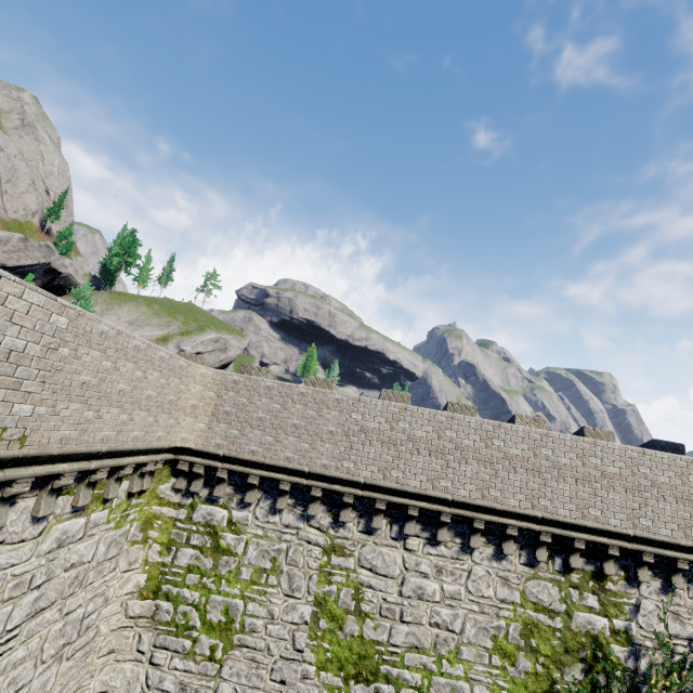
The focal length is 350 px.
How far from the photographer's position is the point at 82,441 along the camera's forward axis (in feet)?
22.5

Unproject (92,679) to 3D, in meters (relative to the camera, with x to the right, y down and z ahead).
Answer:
(-6.78, 8.89, 9.25)

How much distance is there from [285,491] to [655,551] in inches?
438

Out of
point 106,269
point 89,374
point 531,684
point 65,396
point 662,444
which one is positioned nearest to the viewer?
point 65,396

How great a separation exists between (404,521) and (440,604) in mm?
2457

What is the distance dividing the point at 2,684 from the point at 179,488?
191 inches

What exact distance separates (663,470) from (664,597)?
12.0 ft

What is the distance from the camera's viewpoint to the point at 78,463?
22.9ft

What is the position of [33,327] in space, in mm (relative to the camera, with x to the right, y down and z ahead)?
(-4880, -295, 5395)

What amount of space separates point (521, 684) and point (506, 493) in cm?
511

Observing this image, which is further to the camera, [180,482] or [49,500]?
[180,482]

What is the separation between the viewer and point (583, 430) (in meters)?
15.2

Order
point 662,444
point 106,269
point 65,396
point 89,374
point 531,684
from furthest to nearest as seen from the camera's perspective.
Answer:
point 106,269 > point 662,444 > point 531,684 > point 89,374 > point 65,396

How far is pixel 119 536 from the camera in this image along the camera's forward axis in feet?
31.1

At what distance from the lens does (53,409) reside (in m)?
6.04

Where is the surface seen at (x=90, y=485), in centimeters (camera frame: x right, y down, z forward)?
(-577, 313, 780)

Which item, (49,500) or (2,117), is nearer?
(49,500)

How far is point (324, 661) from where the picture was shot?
9.86 metres

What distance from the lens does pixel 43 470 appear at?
20.2 feet

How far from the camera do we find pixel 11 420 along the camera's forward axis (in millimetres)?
5316

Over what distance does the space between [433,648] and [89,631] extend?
365 inches

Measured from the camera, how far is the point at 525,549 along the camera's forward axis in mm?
10602
